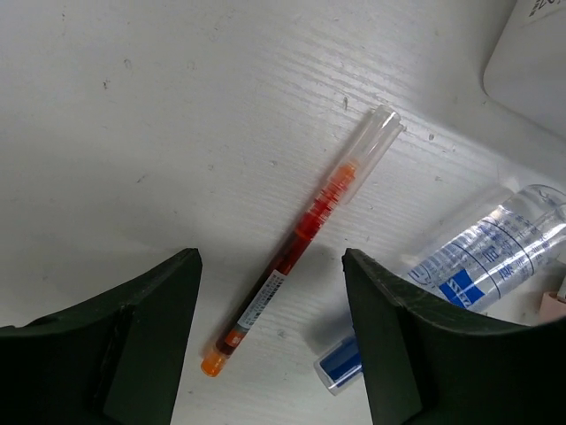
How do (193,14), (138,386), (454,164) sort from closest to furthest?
(138,386) < (193,14) < (454,164)

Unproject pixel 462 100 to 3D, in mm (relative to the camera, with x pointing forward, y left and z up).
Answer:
(156, -81, 53)

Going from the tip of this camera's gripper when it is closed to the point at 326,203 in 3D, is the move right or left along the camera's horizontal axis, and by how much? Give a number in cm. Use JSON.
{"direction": "right", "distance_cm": 2.3}

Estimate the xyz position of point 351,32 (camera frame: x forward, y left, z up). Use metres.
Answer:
(0.144, -0.028, 0.077)

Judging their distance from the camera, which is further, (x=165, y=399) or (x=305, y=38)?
(x=305, y=38)

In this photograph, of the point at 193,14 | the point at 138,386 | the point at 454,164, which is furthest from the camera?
the point at 454,164

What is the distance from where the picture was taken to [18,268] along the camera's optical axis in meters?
0.142

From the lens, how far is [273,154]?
0.486 ft

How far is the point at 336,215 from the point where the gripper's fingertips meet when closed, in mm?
35

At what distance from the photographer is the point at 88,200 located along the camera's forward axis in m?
0.141

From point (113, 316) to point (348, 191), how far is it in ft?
0.339

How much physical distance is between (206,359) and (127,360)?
8.6 centimetres

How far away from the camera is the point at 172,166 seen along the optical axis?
14.3 centimetres

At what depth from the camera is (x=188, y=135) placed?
0.465 ft

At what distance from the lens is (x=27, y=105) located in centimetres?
13.1

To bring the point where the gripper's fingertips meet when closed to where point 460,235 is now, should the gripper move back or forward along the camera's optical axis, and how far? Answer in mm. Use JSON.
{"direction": "forward", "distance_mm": 19}

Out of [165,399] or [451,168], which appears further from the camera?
[451,168]

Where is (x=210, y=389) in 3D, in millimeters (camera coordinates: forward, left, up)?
(164, 36, -82)

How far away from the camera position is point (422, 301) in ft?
0.287

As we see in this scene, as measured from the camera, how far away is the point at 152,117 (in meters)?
0.138

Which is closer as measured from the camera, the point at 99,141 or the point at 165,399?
the point at 165,399

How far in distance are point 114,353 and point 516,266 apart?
6.06 inches

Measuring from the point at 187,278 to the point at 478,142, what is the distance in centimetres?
14.3

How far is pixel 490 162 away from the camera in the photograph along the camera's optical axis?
164 millimetres

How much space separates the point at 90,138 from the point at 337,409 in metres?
0.171

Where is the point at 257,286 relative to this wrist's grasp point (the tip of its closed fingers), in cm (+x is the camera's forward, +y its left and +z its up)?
(0.9, 0.7, -1.5)
